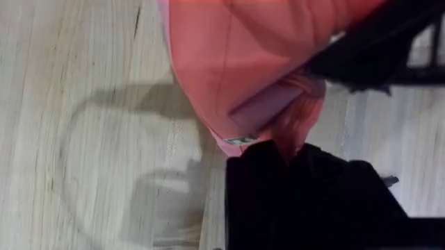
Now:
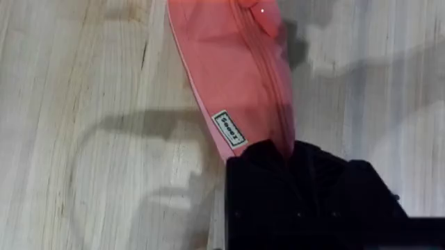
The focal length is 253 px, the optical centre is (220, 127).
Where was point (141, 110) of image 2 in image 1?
[134, 83]
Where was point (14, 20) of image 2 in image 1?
out of view
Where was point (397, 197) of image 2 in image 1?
[395, 180]
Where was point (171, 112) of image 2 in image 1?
[166, 85]
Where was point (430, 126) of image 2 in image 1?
[436, 108]
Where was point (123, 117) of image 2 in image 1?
[115, 90]
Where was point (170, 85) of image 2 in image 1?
[165, 56]
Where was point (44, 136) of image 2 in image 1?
[30, 108]
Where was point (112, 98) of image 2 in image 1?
[102, 69]
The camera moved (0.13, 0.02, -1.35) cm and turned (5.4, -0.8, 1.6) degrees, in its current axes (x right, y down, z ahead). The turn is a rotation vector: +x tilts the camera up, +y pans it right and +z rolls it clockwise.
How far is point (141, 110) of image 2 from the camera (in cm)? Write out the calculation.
Match in image 1: (134, 83)
Lens distortion: small
Without the rotation = (134, 83) rotated by (-5.4, 0.8, -1.6) degrees = (138, 110)
Shift in x = 138 − 141 = -3 px, too small to triangulate
Estimated depth ≈ 26.4 cm
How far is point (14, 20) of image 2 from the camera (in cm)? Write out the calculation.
Match in image 1: out of view, so can't triangulate
Estimated depth ≈ 25.9 cm
